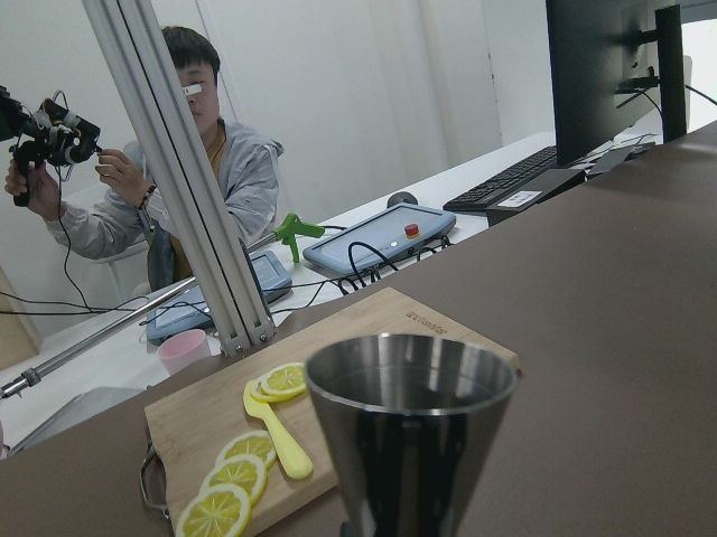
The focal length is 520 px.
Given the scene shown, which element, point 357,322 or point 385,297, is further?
point 385,297

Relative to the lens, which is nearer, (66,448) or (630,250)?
(66,448)

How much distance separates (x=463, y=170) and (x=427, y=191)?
17.4 cm

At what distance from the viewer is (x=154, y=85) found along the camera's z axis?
1.796ft

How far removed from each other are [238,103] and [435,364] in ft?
8.357

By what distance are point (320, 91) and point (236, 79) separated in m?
0.427

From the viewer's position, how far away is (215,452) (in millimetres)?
472

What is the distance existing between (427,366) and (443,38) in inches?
100.20

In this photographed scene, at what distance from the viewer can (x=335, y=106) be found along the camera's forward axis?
8.829 feet

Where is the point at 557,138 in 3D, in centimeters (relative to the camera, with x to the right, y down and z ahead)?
(34.1, -23.0, 89.7)

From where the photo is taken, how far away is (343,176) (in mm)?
2807

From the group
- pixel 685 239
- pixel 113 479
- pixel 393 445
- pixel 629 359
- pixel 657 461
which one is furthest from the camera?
pixel 685 239

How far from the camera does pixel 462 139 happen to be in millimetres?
2580

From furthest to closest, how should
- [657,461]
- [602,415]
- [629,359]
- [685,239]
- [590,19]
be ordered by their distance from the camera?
[590,19]
[685,239]
[629,359]
[602,415]
[657,461]

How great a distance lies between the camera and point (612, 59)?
0.942 meters

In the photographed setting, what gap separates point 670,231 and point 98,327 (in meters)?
1.125

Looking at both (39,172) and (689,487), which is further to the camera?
(39,172)

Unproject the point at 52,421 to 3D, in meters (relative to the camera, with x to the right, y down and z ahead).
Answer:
(-0.459, 0.224, 0.776)

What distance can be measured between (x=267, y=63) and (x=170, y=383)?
7.143 ft

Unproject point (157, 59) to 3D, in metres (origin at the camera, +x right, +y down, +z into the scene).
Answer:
(-0.210, -0.221, 0.543)

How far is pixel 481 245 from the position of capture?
30.47 inches

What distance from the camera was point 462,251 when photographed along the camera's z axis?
2.526 ft

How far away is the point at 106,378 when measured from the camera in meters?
0.931
